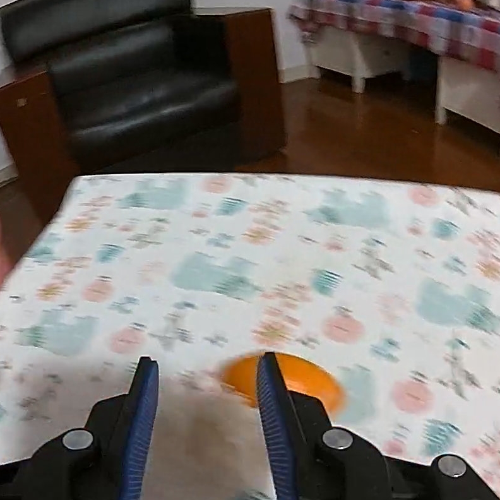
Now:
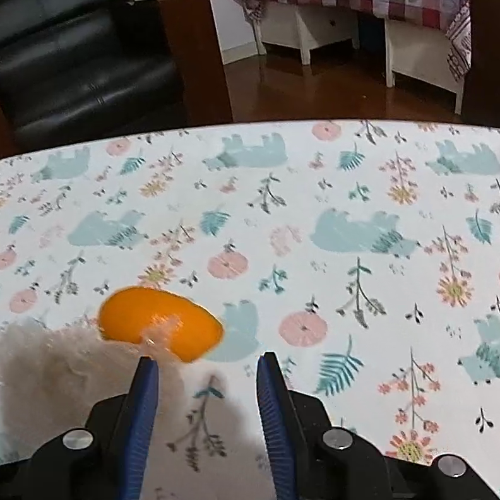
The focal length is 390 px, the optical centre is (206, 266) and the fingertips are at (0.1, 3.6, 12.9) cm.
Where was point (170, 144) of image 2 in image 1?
[272, 189]
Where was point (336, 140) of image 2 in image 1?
[431, 206]
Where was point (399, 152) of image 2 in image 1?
[486, 225]
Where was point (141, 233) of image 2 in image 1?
[251, 284]
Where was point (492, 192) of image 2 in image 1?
out of view
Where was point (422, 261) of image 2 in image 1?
out of view
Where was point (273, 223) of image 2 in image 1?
[380, 289]
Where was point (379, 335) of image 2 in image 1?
[473, 406]
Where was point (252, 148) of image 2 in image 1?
[355, 205]
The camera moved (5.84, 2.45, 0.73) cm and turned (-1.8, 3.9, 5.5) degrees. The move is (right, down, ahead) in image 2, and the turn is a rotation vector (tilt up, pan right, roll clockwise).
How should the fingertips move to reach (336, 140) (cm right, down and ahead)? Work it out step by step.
Same point in image 1: (431, 206)
Lens distortion: too large to triangulate
Depth ≈ 28.4 cm
Right of the camera ≈ 10.3 cm
Down from the camera ≈ -10.0 cm
From the fingertips = (right, down, depth) - fingertips = (10.3, -10.0, 28.4) - (0.1, 3.6, 12.9) = (10.2, -13.6, 15.5) cm
Would the fingertips close on that exact spot? no
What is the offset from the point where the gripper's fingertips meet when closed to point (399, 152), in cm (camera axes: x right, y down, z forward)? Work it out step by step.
Same point in image 1: (486, 225)
Lens distortion: too large to triangulate
Depth ≈ 26.3 cm
Right of the camera ≈ 14.8 cm
Down from the camera ≈ -8.8 cm
From the fingertips = (right, down, depth) - fingertips = (14.8, -8.8, 26.3) - (0.1, 3.6, 12.9) = (14.7, -12.4, 13.4) cm
Would the fingertips close on that exact spot? no
